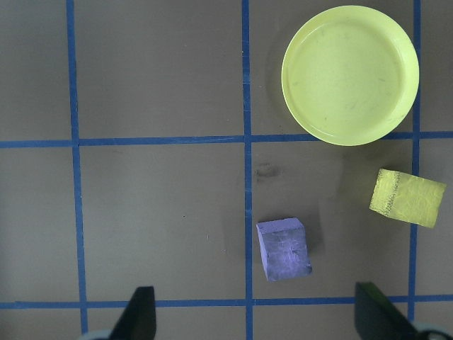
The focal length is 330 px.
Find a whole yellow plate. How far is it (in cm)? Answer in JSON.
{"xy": [350, 69], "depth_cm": 44.7}
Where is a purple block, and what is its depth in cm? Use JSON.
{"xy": [285, 258], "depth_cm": 41.1}
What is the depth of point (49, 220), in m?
0.467
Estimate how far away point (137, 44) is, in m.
0.448
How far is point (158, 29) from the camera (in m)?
0.446
